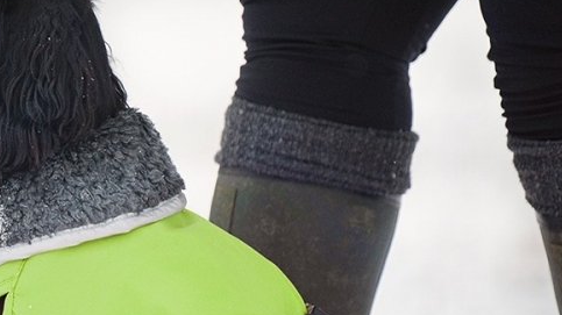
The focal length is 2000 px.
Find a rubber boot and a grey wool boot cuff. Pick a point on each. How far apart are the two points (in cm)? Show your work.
Rubber boot: at (312, 237), depth ≈ 169.4 cm
Grey wool boot cuff: at (315, 149), depth ≈ 168.0 cm
Offset across the image ≈ 7.5 cm
Depth offset = 169.4 − 168.0 = 1.4 cm
Total distance = √(offset across the image² + depth offset²) = √(7.5² + 1.4²) = 7.6 cm
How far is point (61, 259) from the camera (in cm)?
150.2
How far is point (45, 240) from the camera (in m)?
1.503
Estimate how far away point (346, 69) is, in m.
1.685
